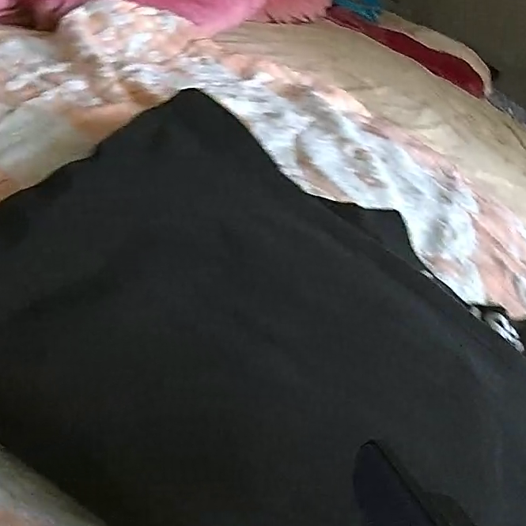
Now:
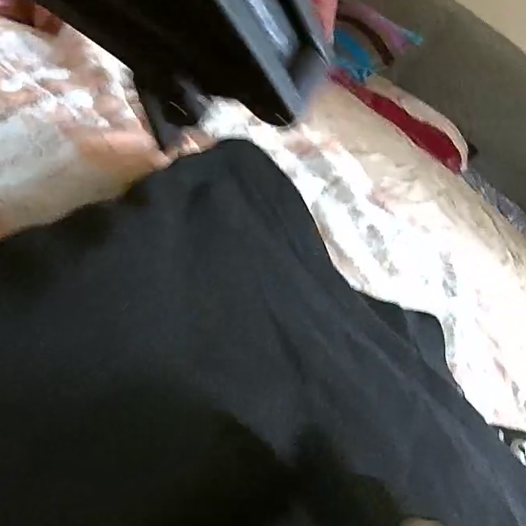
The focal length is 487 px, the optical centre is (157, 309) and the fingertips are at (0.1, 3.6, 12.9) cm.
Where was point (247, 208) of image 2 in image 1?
[201, 145]
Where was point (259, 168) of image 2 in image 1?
[204, 110]
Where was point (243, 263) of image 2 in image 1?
[204, 190]
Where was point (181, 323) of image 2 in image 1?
[155, 242]
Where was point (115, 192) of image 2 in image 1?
[89, 151]
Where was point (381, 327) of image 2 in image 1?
[343, 227]
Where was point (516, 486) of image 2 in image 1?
[489, 354]
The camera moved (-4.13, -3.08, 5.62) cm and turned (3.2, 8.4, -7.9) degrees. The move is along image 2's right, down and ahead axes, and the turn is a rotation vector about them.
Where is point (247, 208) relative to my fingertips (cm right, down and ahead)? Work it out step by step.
In image 1: (201, 145)
Lens distortion: small
Without the rotation = (201, 145) rotated by (-3.2, -8.4, 7.9) degrees = (149, 178)
Shift in x = 149 - 247 = -98 px
Pixels from centre = 149 - 157 = -8 px
Depth = (focal length × move right - pixels from centre × move ahead) / shift = (487 × (-4.13) - (-8) × 5.62) / (-98) = (-2011.31 - (-44.96)) / (-98) = -1966.35 / (-98) = 20.1 cm
Right of the camera = (x - centre x) × depth / focal length = (247 - 157) × 20.1 / 487 = 3.7 cm
Down from the camera = (y - centre y) × depth / focal length = (208 - 309) × 20.1 / 487 = -4.2 cm
From the fingertips = (right, down, depth) - fingertips = (3.7, -4.2, 20.1) - (0.1, 3.6, 12.9) = (3.6, -7.8, 7.2) cm
Between the fingers? no
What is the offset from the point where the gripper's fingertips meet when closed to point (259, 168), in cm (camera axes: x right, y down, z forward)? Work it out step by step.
In image 1: (204, 110)
Lens distortion: significant, but it mostly cancels in the depth
Without the rotation = (204, 110) rotated by (-3.2, -8.4, 7.9) degrees = (157, 146)
Shift in x = 157 - 259 = -102 px
Pixels from centre = 157 - 157 = 0 px
Depth = (focal length × move right - pixels from centre × move ahead) / shift = (487 × (-4.13) - 0 × 5.62) / (-102) = (-2011.31 - 0) / (-102) = -2011.31 / (-102) = 19.7 cm
Right of the camera ≈ 4.3 cm
Down from the camera ≈ -6.0 cm
From the fingertips = (right, down, depth) - fingertips = (4.3, -6.0, 19.7) - (0.1, 3.6, 12.9) = (4.2, -9.6, 6.8) cm
Between the fingers? no
